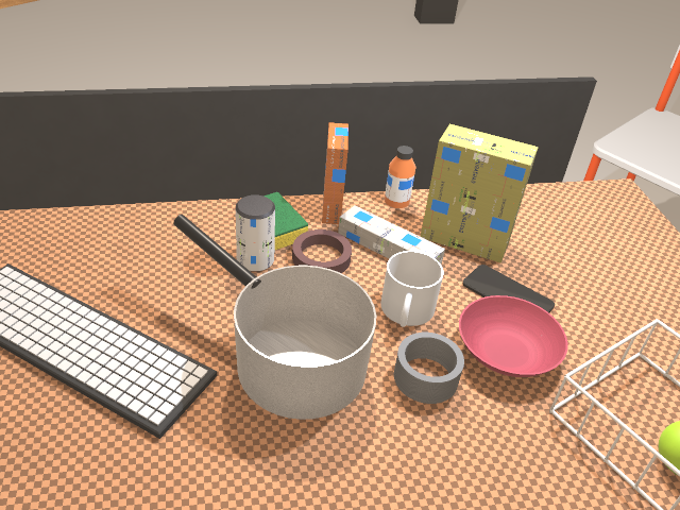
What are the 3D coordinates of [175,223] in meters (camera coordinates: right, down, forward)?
(-0.255, -0.049, 1.057)

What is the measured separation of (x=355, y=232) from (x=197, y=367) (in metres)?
0.408

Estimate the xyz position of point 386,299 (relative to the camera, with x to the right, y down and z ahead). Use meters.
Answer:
(0.075, 0.071, 1.118)

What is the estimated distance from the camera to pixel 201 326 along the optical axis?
1082 millimetres

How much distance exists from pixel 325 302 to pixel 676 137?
5.338 ft

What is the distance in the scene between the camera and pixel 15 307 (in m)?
1.058

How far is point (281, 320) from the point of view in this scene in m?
1.096

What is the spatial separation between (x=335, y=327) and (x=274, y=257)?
200 mm

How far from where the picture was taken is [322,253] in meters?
1.242

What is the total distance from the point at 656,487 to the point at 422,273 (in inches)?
17.90

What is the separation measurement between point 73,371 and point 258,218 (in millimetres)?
365

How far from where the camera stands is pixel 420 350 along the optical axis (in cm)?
105.5

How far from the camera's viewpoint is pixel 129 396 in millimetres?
947

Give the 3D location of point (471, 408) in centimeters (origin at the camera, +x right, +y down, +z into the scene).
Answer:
(18.9, 22.2, 100.3)

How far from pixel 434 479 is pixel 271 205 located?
50.0 centimetres

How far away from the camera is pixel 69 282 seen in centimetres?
113.5

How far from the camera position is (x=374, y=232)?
1236mm

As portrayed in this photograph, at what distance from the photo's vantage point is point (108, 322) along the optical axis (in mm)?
1050
